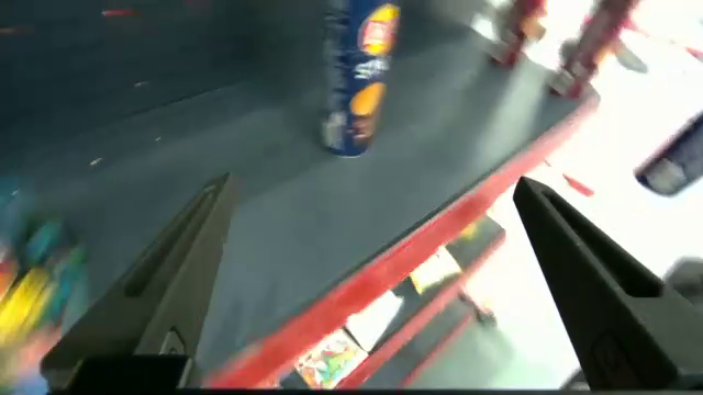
pixel (296, 224) distance to camera (mm): 385
pixel (321, 370) to pixel (296, 224) dist (mm): 393
pixel (592, 350)/pixel (98, 123) closer to camera: pixel (592, 350)
pixel (551, 342) depth estimate (mm): 1337
depth to pixel (131, 148) (mm): 429
deeper object, pixel (502, 165) vs pixel (321, 370): pixel (321, 370)
true distance pixel (98, 123) to pixel (131, 148) (mm): 47
pixel (502, 165)–pixel (551, 342) distance (mm): 1174
